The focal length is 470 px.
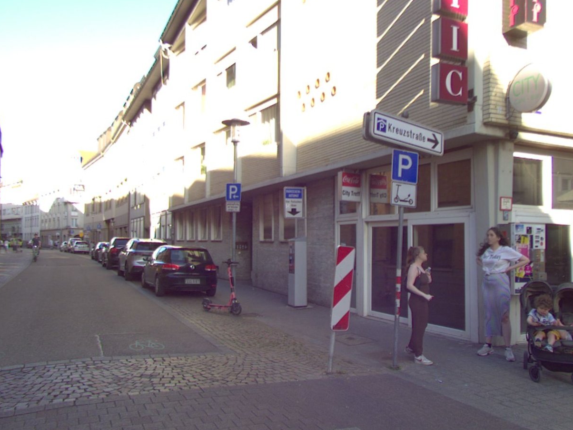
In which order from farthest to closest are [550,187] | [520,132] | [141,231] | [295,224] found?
[141,231] → [295,224] → [550,187] → [520,132]

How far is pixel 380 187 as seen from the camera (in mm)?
10274

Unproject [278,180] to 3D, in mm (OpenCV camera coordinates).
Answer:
(-212, -904, 12781)

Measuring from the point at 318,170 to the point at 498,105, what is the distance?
15.8 ft

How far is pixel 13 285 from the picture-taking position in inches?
612

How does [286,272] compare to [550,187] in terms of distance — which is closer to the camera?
[550,187]

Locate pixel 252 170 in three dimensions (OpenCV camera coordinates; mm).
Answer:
(-1088, -1381, 15266)

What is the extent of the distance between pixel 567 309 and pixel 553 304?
1.45 feet

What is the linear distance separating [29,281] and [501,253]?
1652 cm

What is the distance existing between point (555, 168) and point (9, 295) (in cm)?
1321

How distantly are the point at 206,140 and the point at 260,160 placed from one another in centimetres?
505

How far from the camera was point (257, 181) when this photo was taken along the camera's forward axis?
14683 millimetres

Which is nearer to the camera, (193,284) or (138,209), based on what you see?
(193,284)

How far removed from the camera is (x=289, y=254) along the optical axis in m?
13.5

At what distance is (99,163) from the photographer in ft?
206

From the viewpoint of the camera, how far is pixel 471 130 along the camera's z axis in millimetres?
6856

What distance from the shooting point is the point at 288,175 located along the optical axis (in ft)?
39.6

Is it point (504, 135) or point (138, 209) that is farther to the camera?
point (138, 209)

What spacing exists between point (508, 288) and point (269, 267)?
929 centimetres

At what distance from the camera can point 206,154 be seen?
22.8 m

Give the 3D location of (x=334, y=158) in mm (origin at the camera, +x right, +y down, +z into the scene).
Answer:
(1059, -1223, 10605)

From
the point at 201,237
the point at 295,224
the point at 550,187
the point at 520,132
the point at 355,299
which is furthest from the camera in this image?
the point at 201,237

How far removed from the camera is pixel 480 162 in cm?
739
